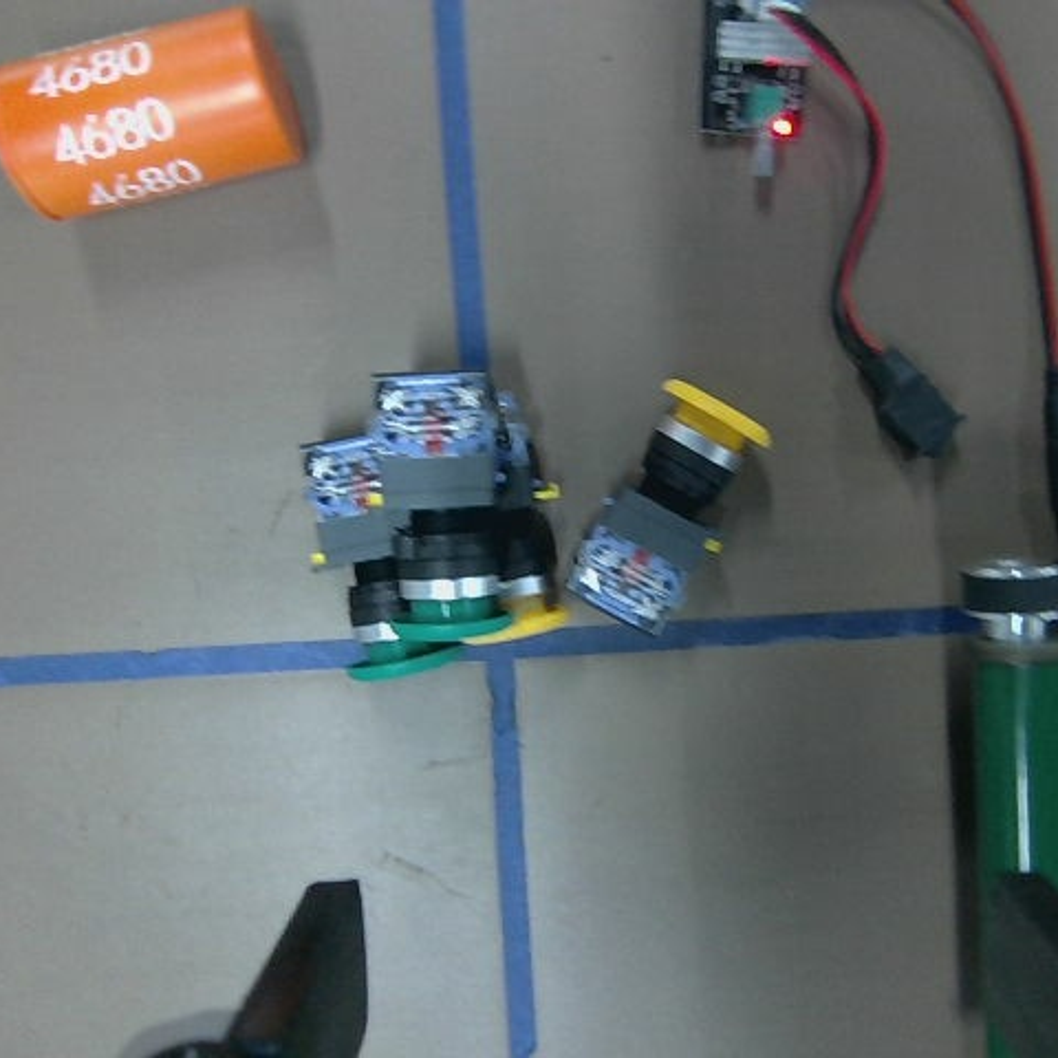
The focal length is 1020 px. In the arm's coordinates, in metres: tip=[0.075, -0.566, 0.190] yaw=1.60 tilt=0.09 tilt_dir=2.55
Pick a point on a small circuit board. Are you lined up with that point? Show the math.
Small circuit board: at (759, 67)
Going straight down, the gripper lands at: (599, 673)
Error right in the image ≈ 0.056 m
Error up in the image ≈ 0.203 m
Image right, in the arm's axes = (cos(yaw), sin(yaw)) = (cos(1.60), sin(1.60)) = (-0.029, 1.000)
Image up, in the arm's axes = (-sin(yaw), cos(yaw)) = (-1.000, -0.029)
Move = error right × image right + error up × image up = 0.056 × (-0.029, 1.000) + 0.203 × (-1.000, -0.029) = (-0.205, 0.050) m
Goal = tip + move = (0.075, -0.566) + (-0.205, 0.050) = (-0.130, -0.516) m
Length of the move = √((-0.205)² + 0.050²) = 0.211 m
Lined up (within 0.02 m)? 0.211 ≥ 0.02, so no
